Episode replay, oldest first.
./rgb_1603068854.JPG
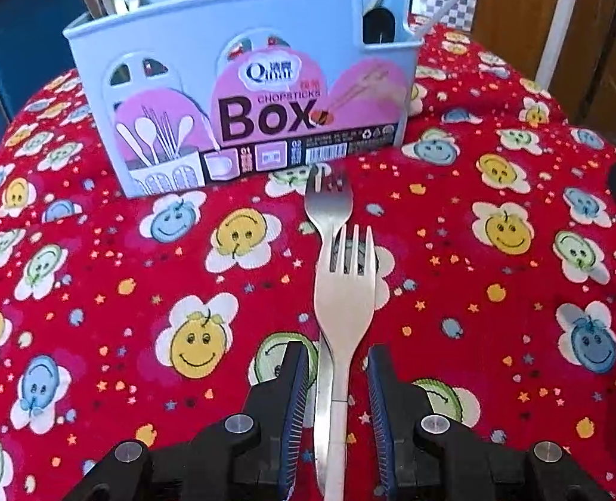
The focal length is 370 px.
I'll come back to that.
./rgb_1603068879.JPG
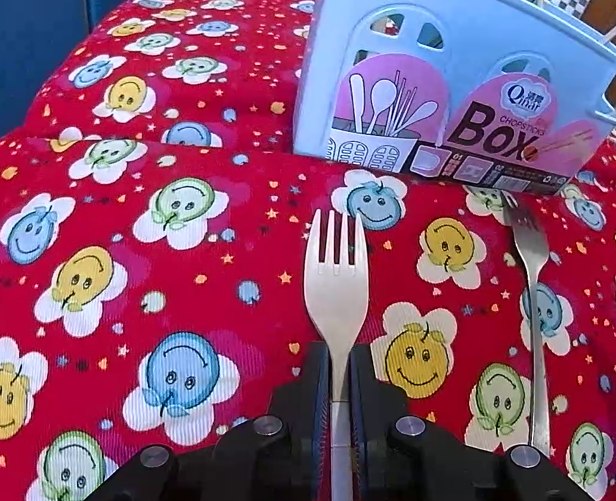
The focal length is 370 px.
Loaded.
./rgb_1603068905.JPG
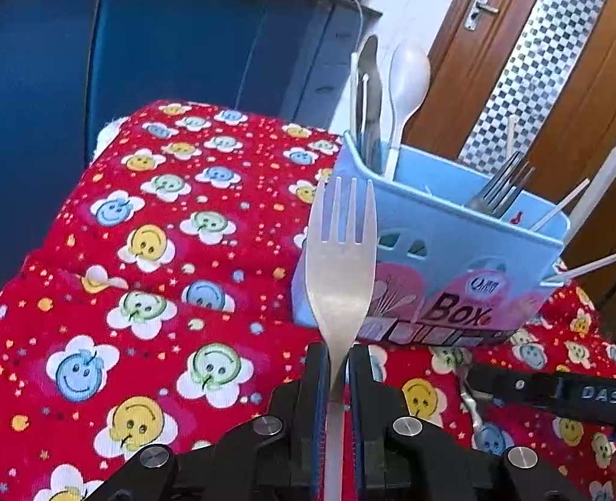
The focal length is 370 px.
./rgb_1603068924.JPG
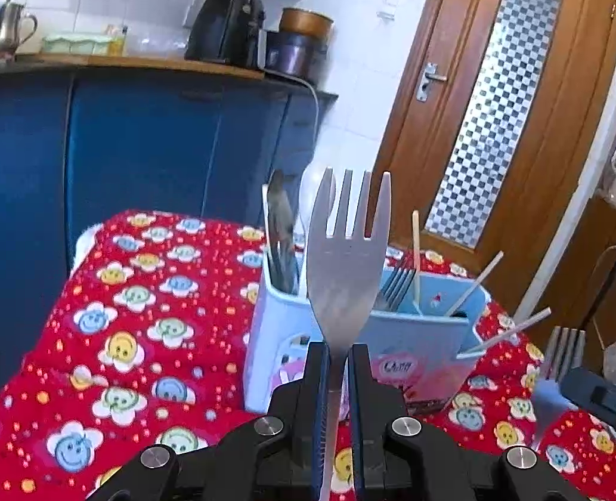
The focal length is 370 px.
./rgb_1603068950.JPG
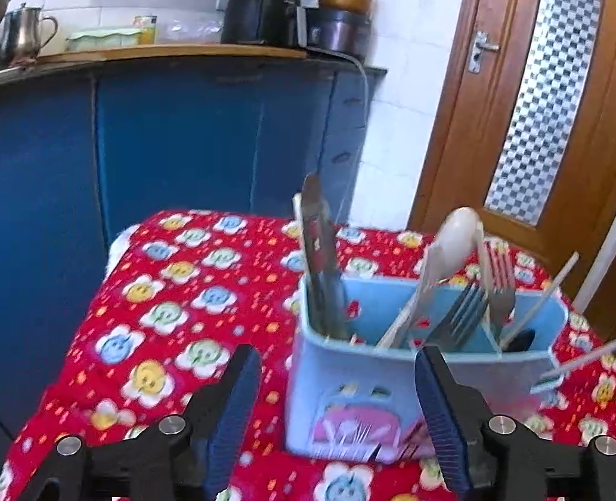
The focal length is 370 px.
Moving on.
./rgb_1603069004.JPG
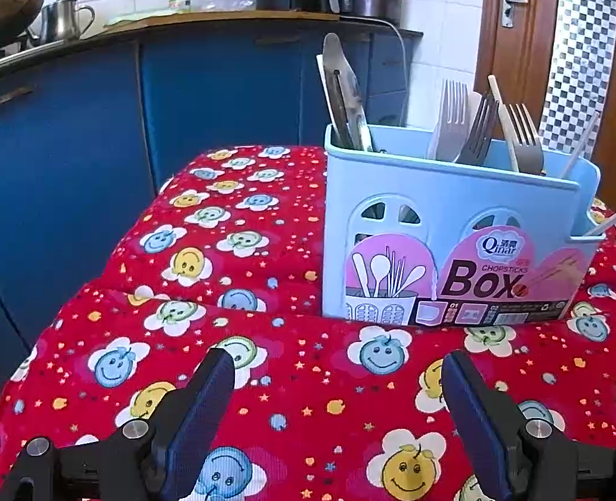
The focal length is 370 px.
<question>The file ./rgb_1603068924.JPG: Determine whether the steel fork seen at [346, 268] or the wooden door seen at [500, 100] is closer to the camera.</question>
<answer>the steel fork</answer>
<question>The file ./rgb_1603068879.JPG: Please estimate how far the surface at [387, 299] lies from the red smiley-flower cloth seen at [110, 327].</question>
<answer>about 0.107m</answer>
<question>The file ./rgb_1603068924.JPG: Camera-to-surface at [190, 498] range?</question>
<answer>about 0.064m</answer>
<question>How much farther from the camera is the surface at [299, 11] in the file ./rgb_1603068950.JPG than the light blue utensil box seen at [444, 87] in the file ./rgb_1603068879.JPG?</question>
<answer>0.875m</answer>
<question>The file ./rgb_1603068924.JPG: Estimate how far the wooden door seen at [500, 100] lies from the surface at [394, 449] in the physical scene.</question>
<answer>about 1.596m</answer>
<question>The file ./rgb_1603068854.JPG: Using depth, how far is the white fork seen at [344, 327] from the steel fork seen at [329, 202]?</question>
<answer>about 0.069m</answer>
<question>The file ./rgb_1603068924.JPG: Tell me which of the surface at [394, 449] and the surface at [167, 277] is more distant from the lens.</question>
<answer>the surface at [167, 277]</answer>
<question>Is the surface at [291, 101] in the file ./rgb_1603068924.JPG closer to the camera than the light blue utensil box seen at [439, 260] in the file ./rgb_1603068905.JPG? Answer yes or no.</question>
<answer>no</answer>
